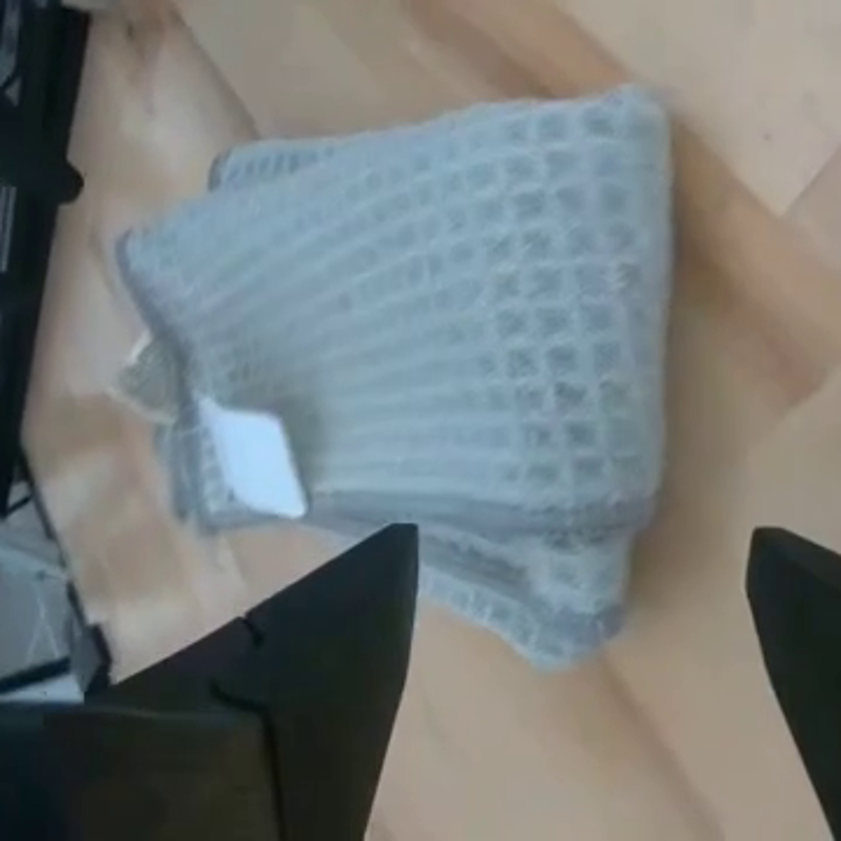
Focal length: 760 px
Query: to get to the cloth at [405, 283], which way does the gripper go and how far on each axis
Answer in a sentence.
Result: Along the gripper's own axes, the cloth is offset from the fingertips by 3.7 cm to the left, 2.6 cm up and 6.9 cm forward.
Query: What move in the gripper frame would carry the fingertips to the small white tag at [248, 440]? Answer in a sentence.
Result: The gripper should go 9.3 cm to the left, 2.8 cm down and 11.3 cm forward.
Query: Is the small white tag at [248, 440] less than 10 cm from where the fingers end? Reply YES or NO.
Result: NO.
